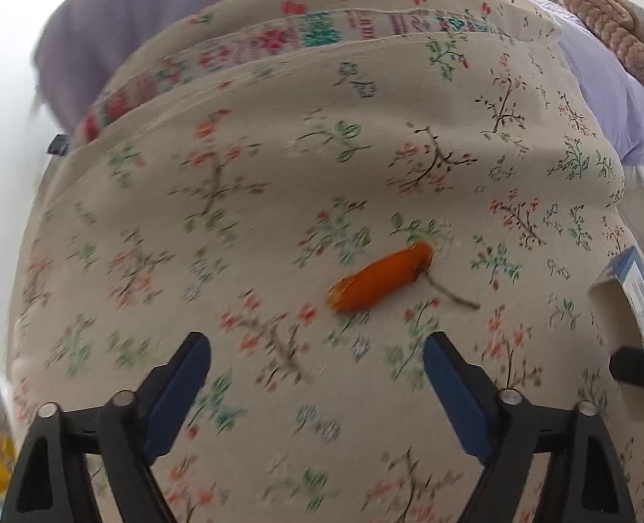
the spot at (346, 423) vs the spot at (249, 261) closest = the spot at (346, 423)
the spot at (225, 440) vs the spot at (117, 340) closest = the spot at (225, 440)
camera-to-spot at (370, 402) distance = 0.144 m
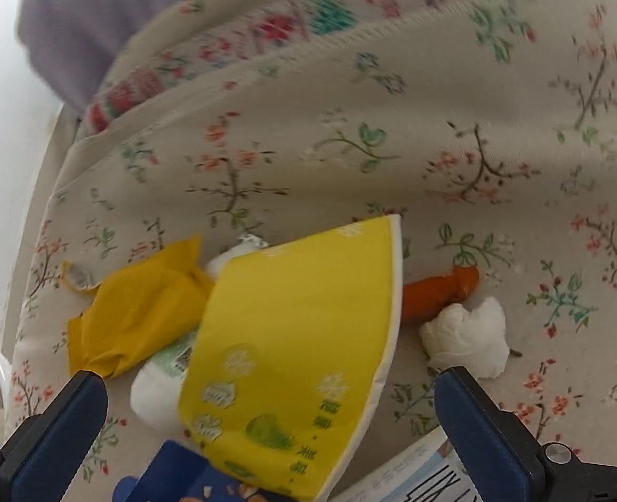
the spot at (536, 213) vs the spot at (147, 494) closest = the spot at (147, 494)
the spot at (128, 50) vs the spot at (228, 217) closest = the spot at (128, 50)
camera-to-spot at (64, 254) distance = 0.261 m
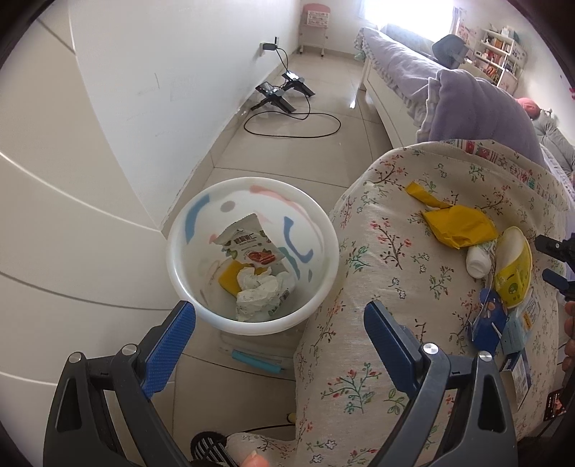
the spot at (334, 84) vs the spot at (145, 229) closest = the spot at (145, 229)
the spot at (343, 397) vs the spot at (252, 164) closest = the spot at (343, 397)
camera-to-spot at (256, 128) distance = 0.882 m
